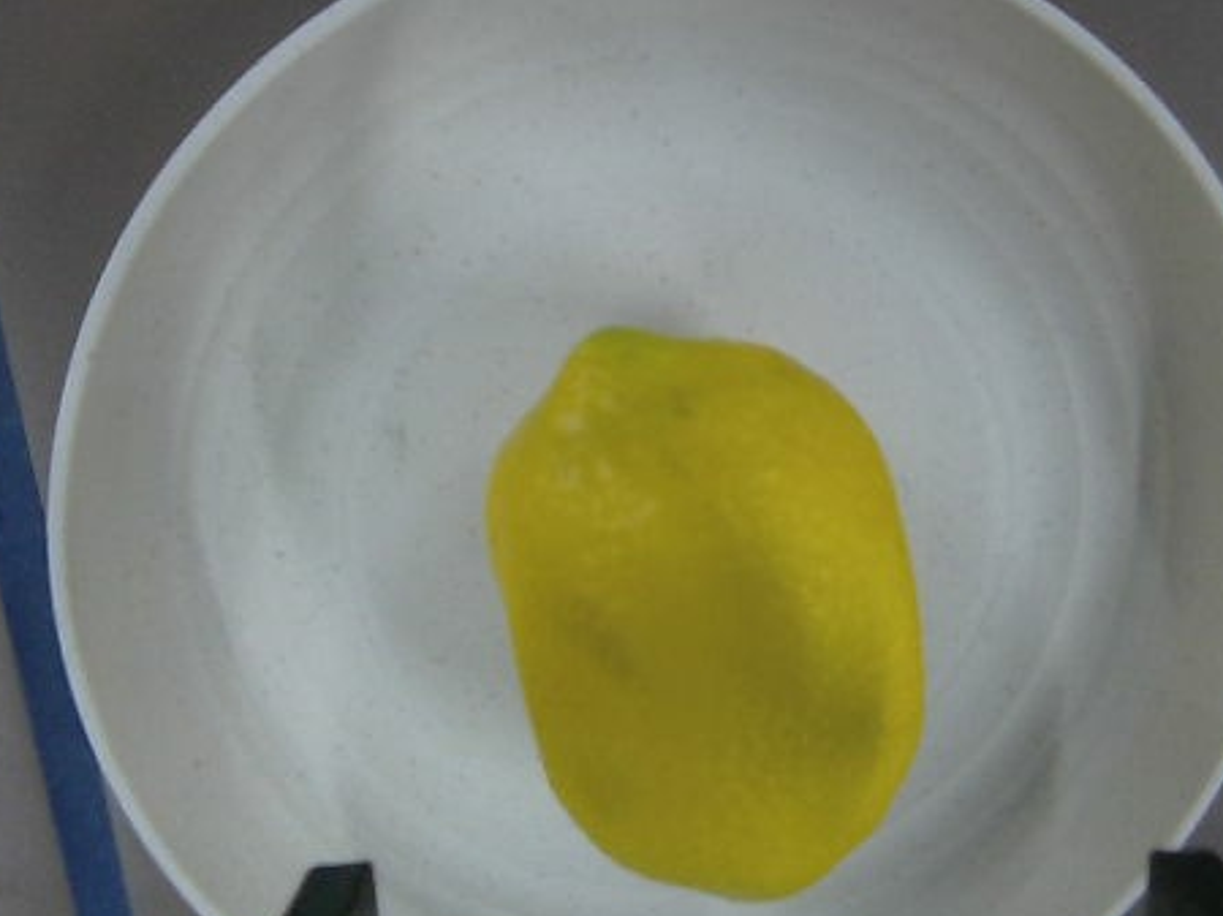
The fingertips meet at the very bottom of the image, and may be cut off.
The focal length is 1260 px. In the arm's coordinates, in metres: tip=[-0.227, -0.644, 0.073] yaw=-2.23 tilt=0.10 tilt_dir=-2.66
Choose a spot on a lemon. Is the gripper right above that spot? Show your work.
Lemon: at (699, 550)
Where the gripper would land: (742, 850)
Gap right in the picture ~ -0.005 m
Gap up in the picture ~ 0.043 m
Picture right, in the arm's axes = (cos(yaw), sin(yaw)) = (cos(-2.23), sin(-2.23)) = (-0.612, -0.790)
Picture up, in the arm's axes = (-sin(yaw), cos(yaw)) = (0.790, -0.612)
Move = gap right * picture right + gap up * picture up = -0.005 * (-0.612, -0.790) + 0.043 * (0.790, -0.612) = (0.037, -0.022) m
Target = tip + move = (-0.227, -0.644) + (0.037, -0.022) = (-0.190, -0.666) m
Distance to move = sqrt(0.037**2 + (-0.022)**2) = 0.043 m
Lined up (within 0.02 m)? 0.043 >= 0.02, so no
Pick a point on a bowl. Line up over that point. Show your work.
Bowl: at (792, 129)
Where the gripper would land: (742, 850)
Gap right in the picture ~ 0.018 m
Gap up in the picture ~ 0.099 m
Picture right, in the arm's axes = (cos(yaw), sin(yaw)) = (cos(-2.23), sin(-2.23)) = (-0.612, -0.790)
Picture up, in the arm's axes = (-sin(yaw), cos(yaw)) = (0.790, -0.612)
Move = gap right * picture right + gap up * picture up = 0.018 * (-0.612, -0.790) + 0.099 * (0.790, -0.612) = (0.067, -0.075) m
Target = tip + move = (-0.227, -0.644) + (0.067, -0.075) = (-0.160, -0.719) m
Distance to move = sqrt(0.067**2 + (-0.075)**2) = 0.101 m
Lined up to begin with (within 0.02 m)? 0.101 >= 0.02, so no
